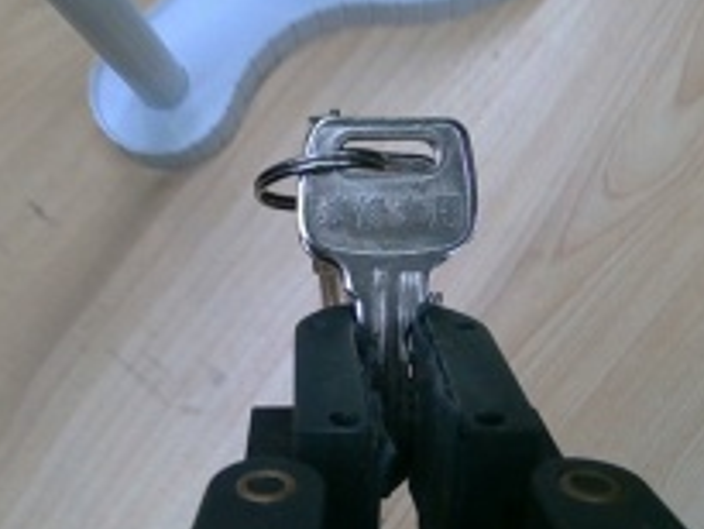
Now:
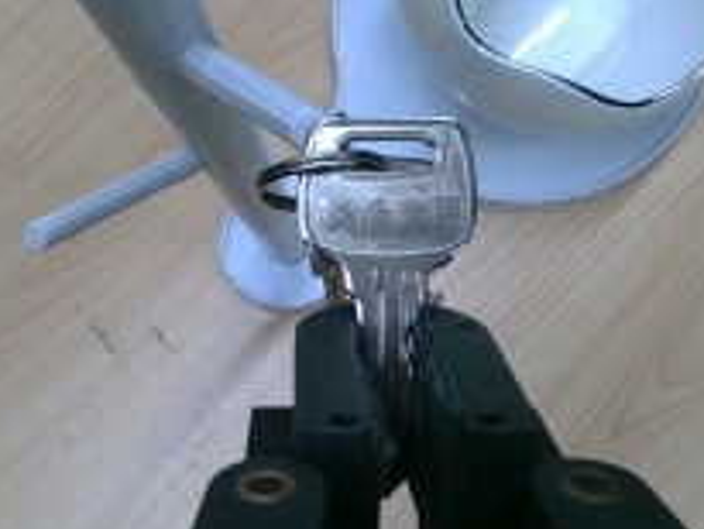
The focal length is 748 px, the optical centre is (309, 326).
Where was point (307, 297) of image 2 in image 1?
[190, 141]
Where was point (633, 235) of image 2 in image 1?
[560, 29]
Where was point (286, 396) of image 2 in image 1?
[181, 259]
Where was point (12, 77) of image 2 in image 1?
out of view
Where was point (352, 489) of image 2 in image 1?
on the gripper
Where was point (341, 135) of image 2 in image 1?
moved
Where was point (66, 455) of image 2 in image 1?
out of view
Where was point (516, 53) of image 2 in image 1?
out of view
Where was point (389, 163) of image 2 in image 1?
moved
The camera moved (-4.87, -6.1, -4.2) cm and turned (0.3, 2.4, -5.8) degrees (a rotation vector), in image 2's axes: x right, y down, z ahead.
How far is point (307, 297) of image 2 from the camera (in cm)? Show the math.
In image 1: (190, 141)
Lens distortion: small
Corrected for the turn = (190, 141) rotated by (-0.3, -2.4, 5.8) degrees = (177, 131)
Parallax in y = 131 − 297 = -166 px
Pixels from centre = 131 − 326 = -195 px
Depth = (focal length × move down − pixels from centre × move ahead) / parallax = (748 × (-6.1) − (-195) × (-4.2)) / (-166) = (-4562.8 − 819) / (-166) = -5381.8 / (-166) = 32.4 cm
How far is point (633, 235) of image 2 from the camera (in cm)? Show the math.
In image 1: (560, 29)
Lens distortion: small
Corrected for the turn = (560, 29) rotated by (-0.3, -2.4, 5.8) degrees = (553, 62)
Parallax in y = 62 − 235 = -173 px
Pixels from centre = 62 − 326 = -264 px
Depth = (focal length × move down − pixels from centre × move ahead) / parallax = (748 × (-6.1) − (-264) × (-4.2)) / (-173) = (-4562.8 − 1108.8) / (-173) = -5671.6 / (-173) = 32.8 cm
